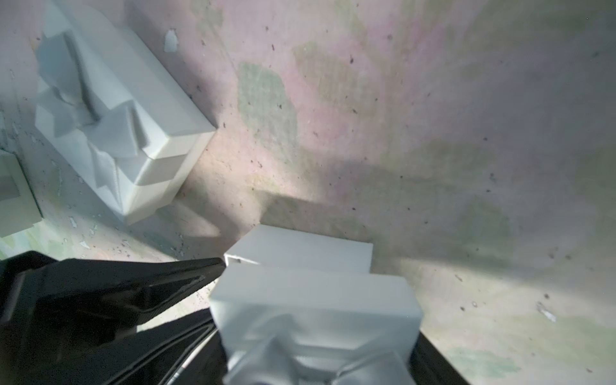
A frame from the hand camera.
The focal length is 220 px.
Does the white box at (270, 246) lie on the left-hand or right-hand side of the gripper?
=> Left
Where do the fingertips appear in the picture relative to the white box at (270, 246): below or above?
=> Below
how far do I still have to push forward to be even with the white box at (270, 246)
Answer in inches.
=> ~1.3 inches
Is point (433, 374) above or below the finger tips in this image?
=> Below
